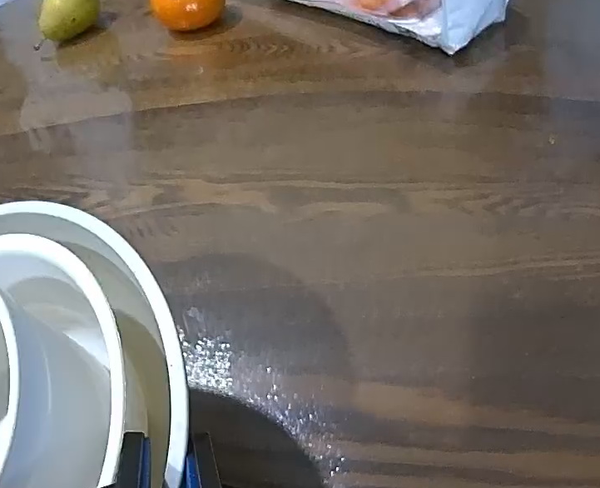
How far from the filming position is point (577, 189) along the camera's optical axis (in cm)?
26.3

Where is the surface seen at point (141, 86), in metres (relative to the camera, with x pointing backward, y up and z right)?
(-0.361, 0.121, -0.112)

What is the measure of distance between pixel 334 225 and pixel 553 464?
0.502ft

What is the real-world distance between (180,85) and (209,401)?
238 millimetres

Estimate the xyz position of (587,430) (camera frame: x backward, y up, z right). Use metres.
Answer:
(-0.185, -0.071, 0.129)

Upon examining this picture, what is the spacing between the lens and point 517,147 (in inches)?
11.19

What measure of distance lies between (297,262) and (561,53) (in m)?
0.280

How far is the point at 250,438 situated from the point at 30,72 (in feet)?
1.299

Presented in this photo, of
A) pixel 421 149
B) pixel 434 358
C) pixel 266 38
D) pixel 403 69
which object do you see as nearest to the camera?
pixel 434 358

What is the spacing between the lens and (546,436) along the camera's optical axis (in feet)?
0.610

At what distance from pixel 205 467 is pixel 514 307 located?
0.175 m

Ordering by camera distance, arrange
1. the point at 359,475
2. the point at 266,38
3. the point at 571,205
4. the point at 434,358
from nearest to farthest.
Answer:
the point at 359,475
the point at 434,358
the point at 571,205
the point at 266,38

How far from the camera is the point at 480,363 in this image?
209mm

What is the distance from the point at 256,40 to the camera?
38.0cm

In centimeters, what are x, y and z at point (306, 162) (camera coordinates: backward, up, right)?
(-28.9, 4.6, 0.5)

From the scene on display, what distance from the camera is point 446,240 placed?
0.817ft

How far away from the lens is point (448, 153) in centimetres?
28.5

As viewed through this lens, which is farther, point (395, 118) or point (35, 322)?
point (395, 118)

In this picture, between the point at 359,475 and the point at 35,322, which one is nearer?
the point at 35,322

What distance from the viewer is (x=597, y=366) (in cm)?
20.2

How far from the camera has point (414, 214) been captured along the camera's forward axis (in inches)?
10.23

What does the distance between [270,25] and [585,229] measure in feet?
0.913

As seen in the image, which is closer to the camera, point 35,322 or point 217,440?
point 35,322
